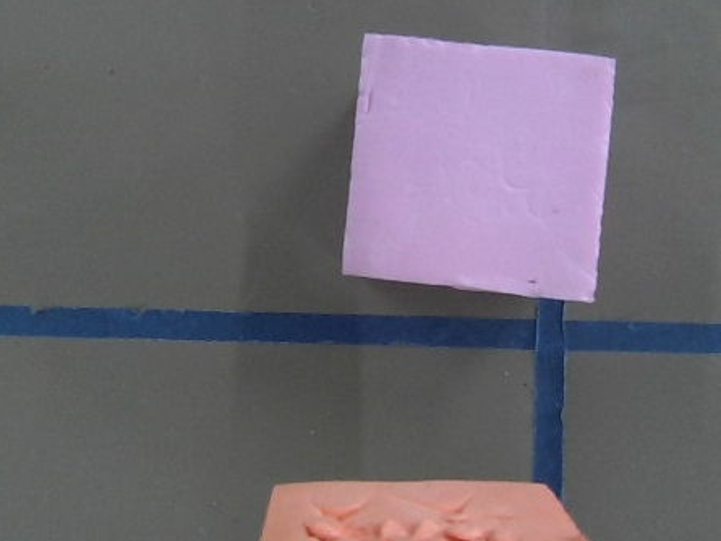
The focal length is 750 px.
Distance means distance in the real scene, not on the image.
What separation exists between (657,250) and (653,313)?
0.020m

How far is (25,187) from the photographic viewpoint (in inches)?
9.47

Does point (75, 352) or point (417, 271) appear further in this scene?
point (75, 352)

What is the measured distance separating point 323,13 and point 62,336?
13.2 centimetres

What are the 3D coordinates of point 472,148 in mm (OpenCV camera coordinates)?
(27, -29, 181)

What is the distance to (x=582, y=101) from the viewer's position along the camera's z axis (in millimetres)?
180

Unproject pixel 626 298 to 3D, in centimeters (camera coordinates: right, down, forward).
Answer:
(8.4, 0.9, 23.8)

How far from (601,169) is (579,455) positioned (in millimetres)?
103

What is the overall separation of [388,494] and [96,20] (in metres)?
0.176

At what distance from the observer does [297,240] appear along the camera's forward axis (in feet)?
0.786

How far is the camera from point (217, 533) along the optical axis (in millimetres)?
241

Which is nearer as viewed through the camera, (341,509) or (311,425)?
(341,509)

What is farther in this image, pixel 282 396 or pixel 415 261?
pixel 282 396

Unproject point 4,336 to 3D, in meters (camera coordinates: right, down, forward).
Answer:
(-0.113, 0.021, 0.241)

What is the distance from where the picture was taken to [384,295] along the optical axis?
0.239m

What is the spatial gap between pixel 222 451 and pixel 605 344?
12.6 centimetres

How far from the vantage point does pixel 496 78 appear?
180 mm

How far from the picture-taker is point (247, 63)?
23.9 centimetres

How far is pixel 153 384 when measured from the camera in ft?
0.790

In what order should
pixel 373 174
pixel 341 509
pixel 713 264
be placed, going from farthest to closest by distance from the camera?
pixel 713 264 > pixel 373 174 > pixel 341 509

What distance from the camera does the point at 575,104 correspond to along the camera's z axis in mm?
180

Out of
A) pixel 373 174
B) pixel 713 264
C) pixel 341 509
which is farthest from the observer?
pixel 713 264

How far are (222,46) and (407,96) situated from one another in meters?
0.085
